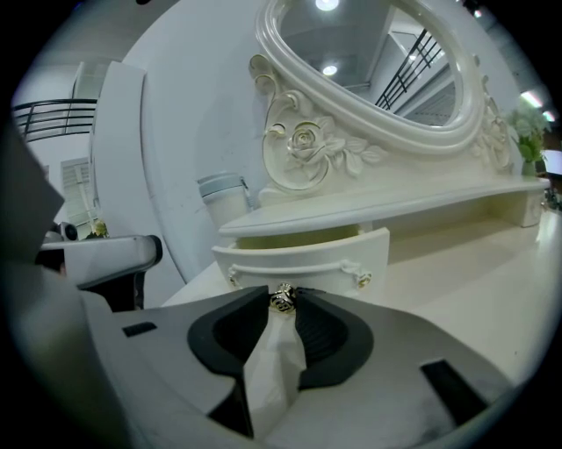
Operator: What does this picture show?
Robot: A gripper with dark fingertips is in front of an open drawer on a white dressing table with an ornate mirror.
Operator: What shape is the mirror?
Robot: The mirror looks oval.
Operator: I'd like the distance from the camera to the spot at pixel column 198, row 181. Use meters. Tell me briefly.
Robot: The distance from the camera to the spot at pixel column 198, row 181 is 0.230 m.
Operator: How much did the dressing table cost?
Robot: The photo doesn't show its price, so I can't tell.
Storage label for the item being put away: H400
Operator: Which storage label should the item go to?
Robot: It should go to H400.
